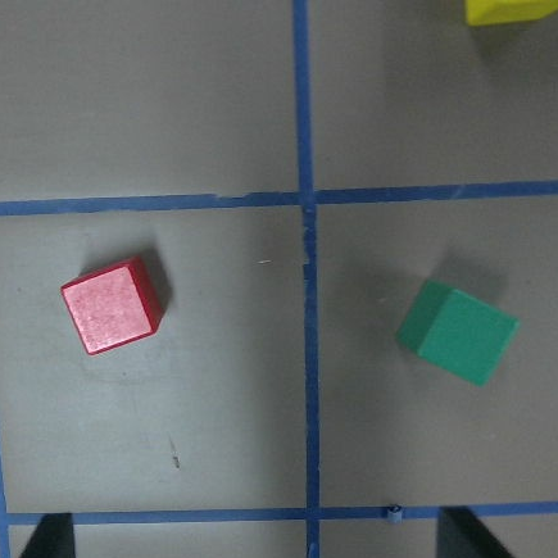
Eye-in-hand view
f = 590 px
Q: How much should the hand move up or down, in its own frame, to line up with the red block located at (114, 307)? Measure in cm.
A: up by 3.5
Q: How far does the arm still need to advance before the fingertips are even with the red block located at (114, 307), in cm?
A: 22.0
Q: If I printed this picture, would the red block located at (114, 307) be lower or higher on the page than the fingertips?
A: higher
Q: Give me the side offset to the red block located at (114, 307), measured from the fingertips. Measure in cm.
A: left by 7.1
